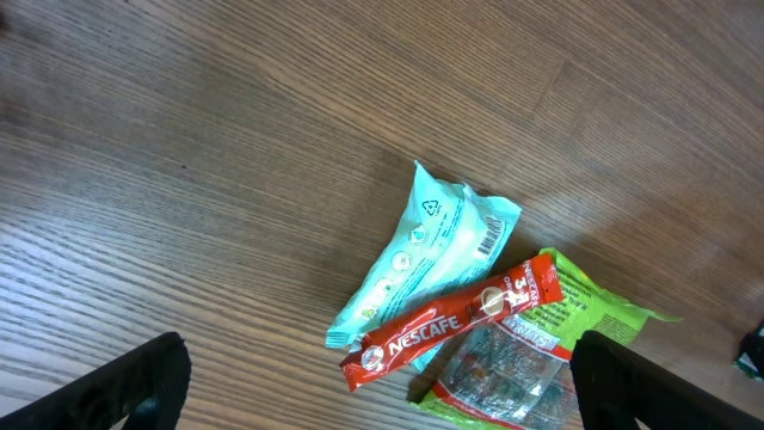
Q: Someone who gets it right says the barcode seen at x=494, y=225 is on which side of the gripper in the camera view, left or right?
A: right
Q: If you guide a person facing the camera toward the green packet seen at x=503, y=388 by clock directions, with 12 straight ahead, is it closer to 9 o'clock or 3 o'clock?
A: 9 o'clock
